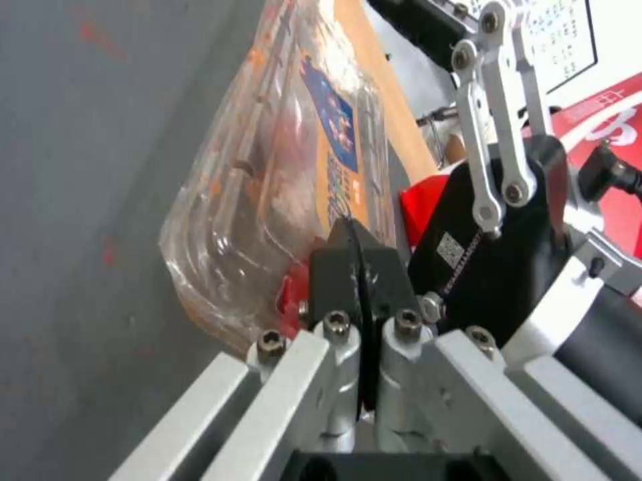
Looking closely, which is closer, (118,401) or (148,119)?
(118,401)

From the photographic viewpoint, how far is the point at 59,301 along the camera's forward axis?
0.09m

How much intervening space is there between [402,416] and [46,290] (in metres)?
0.10

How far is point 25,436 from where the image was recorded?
7.6 cm

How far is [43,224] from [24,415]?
0.04 m

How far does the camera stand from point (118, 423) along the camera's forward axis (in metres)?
0.09

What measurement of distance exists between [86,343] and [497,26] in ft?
0.50

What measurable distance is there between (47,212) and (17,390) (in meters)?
0.04

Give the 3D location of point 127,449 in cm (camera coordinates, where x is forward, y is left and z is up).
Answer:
(9.1, 5.5, -4.4)

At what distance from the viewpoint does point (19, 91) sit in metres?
0.09

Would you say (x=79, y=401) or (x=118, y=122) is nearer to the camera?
(x=79, y=401)

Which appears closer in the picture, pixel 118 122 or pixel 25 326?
pixel 25 326

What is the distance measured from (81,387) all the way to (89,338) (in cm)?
1.0

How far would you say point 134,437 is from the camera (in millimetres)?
93

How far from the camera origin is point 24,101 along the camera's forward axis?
0.309ft

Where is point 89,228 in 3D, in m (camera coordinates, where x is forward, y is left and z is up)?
(0.100, 0.072, 0.003)

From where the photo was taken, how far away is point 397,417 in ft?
0.32

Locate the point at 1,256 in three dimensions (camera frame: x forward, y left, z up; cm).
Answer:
(8.1, 8.1, -0.3)

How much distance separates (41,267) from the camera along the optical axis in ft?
0.29

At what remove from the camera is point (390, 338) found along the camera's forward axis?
93mm
